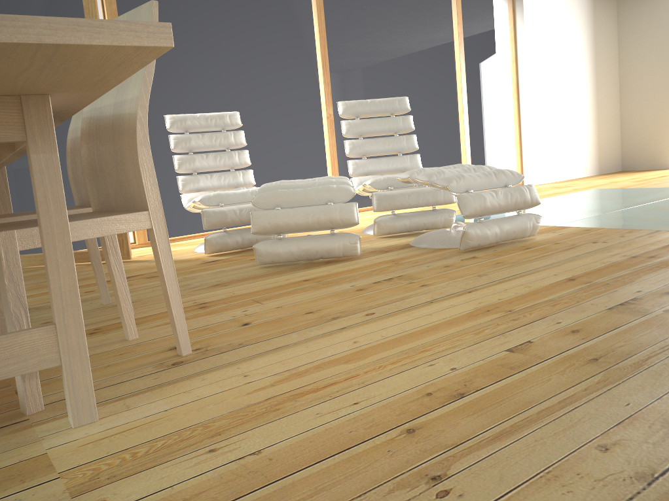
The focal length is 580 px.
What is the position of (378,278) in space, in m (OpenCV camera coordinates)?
(0.19, 0.12, 2.55)

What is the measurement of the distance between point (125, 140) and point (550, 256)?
6.33ft

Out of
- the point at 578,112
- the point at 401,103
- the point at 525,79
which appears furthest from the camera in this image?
the point at 578,112

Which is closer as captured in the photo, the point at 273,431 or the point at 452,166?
the point at 273,431

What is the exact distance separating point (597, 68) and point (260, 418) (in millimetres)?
7976

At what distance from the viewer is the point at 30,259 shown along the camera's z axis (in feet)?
12.7

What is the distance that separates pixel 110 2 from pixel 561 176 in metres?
5.63

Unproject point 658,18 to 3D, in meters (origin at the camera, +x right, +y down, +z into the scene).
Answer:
(4.25, -3.05, 7.53)

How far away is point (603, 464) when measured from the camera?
3.13 ft

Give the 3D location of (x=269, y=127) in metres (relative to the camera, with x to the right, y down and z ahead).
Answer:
(-0.57, -1.08, 5.05)

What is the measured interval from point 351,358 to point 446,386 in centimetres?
32

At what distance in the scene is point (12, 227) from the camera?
4.74 feet

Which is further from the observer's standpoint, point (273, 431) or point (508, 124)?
point (508, 124)

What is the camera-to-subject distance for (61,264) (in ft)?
4.07

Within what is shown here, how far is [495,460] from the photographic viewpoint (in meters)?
1.00

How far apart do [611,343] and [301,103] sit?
4.17 m

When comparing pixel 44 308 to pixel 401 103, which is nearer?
pixel 44 308

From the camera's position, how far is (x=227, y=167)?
4302 mm

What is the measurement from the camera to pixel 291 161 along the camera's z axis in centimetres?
521

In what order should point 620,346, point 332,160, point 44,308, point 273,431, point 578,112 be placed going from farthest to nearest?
point 578,112 > point 332,160 > point 44,308 > point 620,346 > point 273,431

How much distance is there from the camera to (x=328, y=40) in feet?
17.5

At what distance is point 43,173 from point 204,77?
3705 mm

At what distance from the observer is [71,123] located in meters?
2.40
